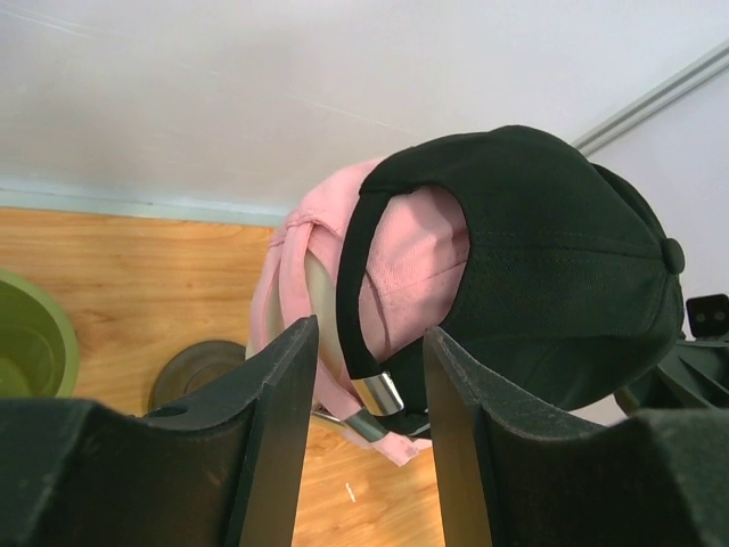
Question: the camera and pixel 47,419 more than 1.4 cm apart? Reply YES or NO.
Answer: YES

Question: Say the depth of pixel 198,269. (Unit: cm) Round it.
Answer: 60 cm

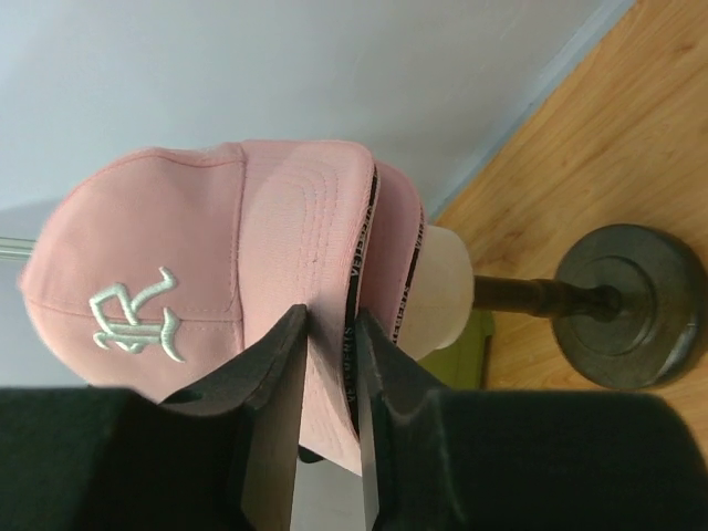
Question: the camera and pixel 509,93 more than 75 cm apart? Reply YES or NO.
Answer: NO

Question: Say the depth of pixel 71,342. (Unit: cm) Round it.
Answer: 20 cm

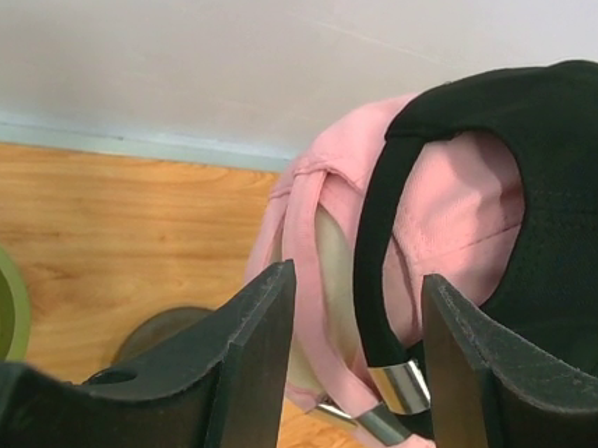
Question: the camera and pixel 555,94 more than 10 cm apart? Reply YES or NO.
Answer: YES

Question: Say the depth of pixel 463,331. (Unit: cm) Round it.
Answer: 10 cm

